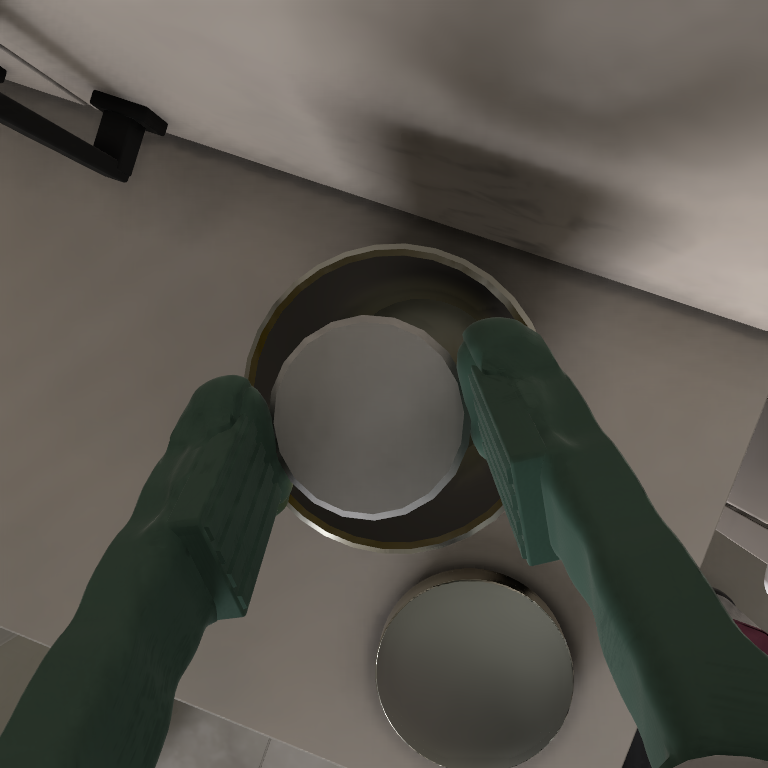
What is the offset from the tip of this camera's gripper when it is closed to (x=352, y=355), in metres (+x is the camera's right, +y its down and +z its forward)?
(-0.003, -0.012, -0.005)

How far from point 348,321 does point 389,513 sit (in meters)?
0.04

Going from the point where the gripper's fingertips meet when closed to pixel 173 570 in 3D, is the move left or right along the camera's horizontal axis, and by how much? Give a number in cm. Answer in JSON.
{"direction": "left", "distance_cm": 2.8}

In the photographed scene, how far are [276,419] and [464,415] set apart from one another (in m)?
0.04

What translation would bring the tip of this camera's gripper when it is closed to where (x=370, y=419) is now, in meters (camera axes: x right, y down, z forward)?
(0.000, 0.001, -0.006)

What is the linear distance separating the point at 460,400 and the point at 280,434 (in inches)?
1.40

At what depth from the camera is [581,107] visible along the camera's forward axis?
0.13 metres

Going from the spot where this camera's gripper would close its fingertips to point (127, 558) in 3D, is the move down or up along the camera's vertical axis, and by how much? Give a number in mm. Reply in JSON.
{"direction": "down", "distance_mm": 19}

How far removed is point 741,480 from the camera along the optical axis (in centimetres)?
44.7

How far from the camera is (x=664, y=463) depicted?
29.8 centimetres

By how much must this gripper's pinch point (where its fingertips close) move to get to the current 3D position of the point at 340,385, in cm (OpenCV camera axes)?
(-0.6, -0.6, -0.5)

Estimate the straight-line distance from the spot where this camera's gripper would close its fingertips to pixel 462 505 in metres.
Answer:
0.07

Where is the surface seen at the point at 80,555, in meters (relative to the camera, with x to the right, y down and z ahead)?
(-0.148, 0.083, 0.329)

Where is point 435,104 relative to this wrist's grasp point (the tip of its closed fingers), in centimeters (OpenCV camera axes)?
(1.4, -7.0, 1.8)

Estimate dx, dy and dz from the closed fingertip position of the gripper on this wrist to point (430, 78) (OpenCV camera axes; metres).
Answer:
(0.012, -0.070, 0.005)

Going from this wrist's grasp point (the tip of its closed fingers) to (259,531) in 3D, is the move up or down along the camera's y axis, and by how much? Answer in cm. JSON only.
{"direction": "down", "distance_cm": 2.0}

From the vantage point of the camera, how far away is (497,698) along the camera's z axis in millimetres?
294

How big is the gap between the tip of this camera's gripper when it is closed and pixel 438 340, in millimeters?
172

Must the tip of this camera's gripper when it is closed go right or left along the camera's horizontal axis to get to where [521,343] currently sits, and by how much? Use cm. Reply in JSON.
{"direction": "right", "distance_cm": 2.7}

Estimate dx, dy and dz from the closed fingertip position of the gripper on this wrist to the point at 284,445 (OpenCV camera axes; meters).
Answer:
(-0.017, 0.006, -0.004)
